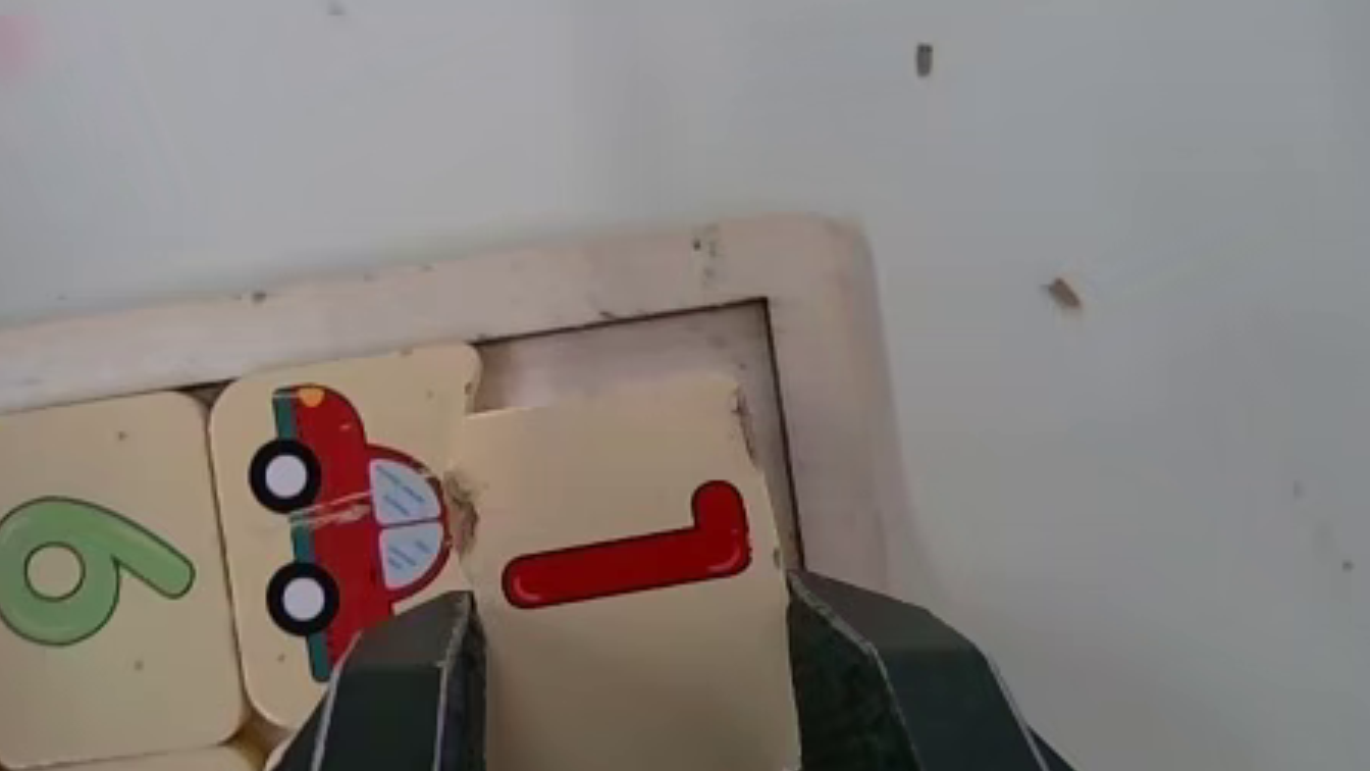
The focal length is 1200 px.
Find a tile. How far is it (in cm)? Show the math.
Position in the image: (77, 506)
Edge pixels: (66, 409), (114, 754)
Size in the image = sqrt((114 - 66)^2 + (754 - 409)^2) = 348 px
Actual size: about 3.5 cm
Depth = focal length * actual size / size in the image = 1200 * 3.5 / 348 = 12.1 cm
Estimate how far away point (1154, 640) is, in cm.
11.6
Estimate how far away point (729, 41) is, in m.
0.117
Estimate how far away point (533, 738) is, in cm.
9.9
